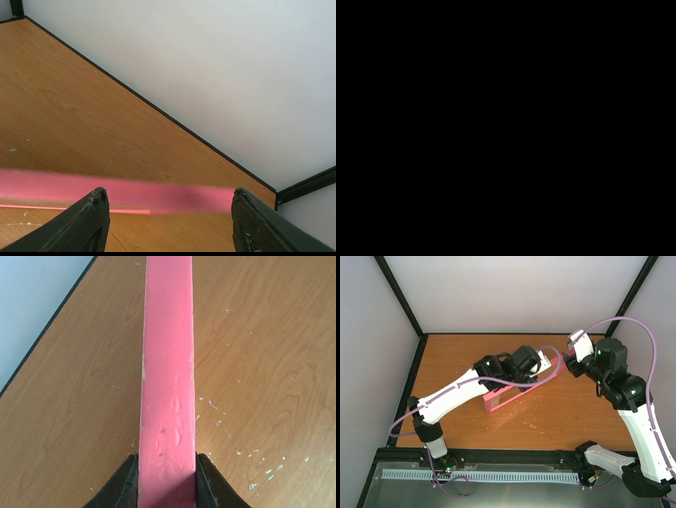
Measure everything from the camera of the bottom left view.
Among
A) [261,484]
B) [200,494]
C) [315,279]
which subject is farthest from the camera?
[315,279]

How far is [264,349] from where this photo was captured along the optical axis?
0.408 metres

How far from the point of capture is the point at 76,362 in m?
0.511

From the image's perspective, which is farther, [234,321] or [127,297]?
[127,297]

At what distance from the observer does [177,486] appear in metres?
0.075

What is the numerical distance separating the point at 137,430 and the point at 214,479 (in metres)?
0.371

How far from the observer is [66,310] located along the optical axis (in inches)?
22.24

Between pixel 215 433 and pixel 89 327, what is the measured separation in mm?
375

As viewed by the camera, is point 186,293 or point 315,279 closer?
point 186,293

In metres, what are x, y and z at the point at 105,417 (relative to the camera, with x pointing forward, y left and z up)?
(0.452, 0.126, -0.072)

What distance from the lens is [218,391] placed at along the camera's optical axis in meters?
0.408

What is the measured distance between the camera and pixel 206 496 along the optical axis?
6.5cm

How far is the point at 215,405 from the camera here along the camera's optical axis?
15.86 inches

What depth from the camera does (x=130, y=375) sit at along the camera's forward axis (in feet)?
1.525

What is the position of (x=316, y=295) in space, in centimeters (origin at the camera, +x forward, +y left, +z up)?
(41.1, -27.0, 15.6)

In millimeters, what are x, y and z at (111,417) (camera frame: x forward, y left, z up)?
(449, 114, -71)

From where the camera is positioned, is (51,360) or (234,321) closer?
(234,321)

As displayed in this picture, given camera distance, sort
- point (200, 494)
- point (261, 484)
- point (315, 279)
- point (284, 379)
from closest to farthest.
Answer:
1. point (200, 494)
2. point (261, 484)
3. point (284, 379)
4. point (315, 279)

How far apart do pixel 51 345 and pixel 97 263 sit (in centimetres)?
24.4

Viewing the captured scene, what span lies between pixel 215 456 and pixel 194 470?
0.324 meters

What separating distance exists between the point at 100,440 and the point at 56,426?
0.378 ft

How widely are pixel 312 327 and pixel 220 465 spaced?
0.949ft

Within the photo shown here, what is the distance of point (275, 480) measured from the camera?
0.347 metres
